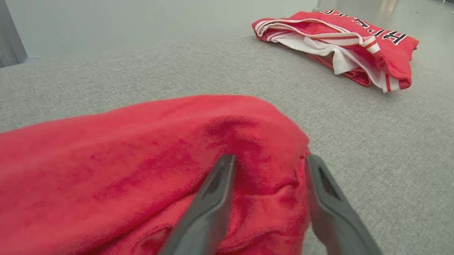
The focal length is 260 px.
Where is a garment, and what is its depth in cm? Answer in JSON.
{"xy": [365, 51], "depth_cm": 28.9}
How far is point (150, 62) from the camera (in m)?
0.27
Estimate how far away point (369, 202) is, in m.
0.18
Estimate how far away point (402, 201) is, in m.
0.19
